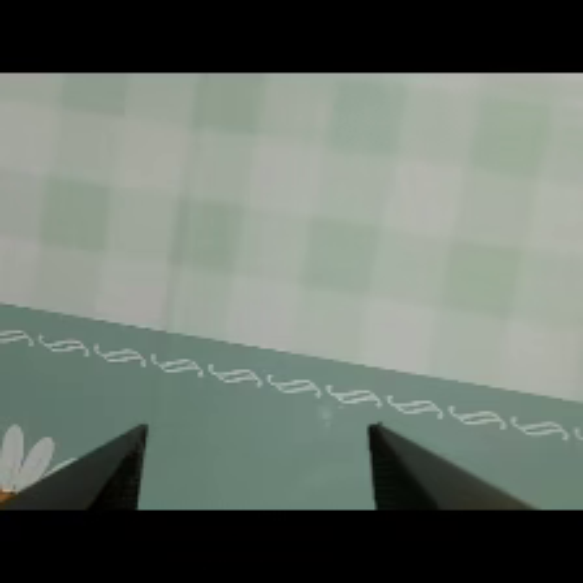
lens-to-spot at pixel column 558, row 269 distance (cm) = 34.0
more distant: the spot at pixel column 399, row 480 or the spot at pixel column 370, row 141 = spot at pixel column 370, row 141
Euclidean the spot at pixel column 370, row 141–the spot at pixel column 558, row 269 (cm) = 12.9
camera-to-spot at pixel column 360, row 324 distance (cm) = 35.2
